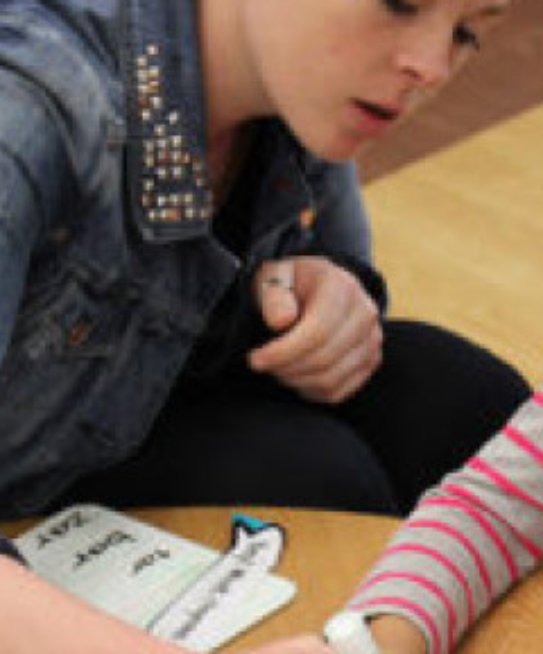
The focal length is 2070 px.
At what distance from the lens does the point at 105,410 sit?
154 centimetres

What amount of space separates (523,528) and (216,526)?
0.67 ft

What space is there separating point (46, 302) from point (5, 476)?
0.43ft

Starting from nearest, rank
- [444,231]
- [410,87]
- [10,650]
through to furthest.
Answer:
[10,650], [410,87], [444,231]

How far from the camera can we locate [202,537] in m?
1.32

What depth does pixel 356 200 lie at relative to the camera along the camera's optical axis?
1874 mm

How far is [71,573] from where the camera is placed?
1.31 metres

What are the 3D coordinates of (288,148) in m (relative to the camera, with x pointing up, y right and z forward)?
(0.14, 0.01, 1.68)

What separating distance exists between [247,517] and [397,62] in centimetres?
34

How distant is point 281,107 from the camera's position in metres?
1.52

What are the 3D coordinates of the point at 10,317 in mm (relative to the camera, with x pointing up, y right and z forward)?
(5, -167, 1332)

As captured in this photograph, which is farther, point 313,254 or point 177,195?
point 313,254

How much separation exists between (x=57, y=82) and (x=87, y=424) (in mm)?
271

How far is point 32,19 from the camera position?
56.5 inches

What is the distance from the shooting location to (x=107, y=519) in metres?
1.38

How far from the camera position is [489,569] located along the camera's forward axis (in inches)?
48.0

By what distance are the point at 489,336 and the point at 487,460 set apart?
1598 mm

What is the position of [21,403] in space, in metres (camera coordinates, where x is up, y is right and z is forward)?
(-0.06, -0.18, 1.50)

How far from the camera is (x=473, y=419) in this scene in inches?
72.6

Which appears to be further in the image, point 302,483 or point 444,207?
point 444,207

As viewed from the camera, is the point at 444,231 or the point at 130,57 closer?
the point at 130,57

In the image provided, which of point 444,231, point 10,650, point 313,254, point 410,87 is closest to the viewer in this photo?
point 10,650

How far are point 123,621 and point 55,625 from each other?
0.22 feet
